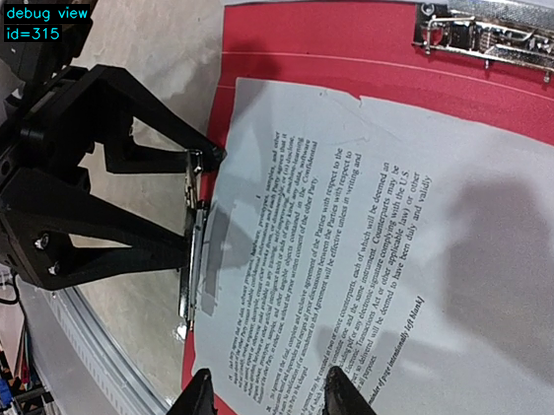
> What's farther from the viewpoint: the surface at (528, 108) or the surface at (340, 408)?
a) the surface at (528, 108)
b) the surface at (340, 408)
a
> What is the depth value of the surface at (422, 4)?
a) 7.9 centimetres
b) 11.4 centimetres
b
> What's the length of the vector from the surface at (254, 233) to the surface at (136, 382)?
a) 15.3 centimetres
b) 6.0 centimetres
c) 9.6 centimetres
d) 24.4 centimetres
d
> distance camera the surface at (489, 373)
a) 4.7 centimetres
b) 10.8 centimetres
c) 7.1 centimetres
b
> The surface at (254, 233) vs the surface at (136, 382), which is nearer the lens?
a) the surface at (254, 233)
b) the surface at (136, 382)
a
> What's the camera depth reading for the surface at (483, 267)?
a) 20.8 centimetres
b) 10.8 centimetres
b
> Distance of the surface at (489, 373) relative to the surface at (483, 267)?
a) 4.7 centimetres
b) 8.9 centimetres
a
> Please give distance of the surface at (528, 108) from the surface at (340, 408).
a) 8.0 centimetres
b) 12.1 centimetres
b
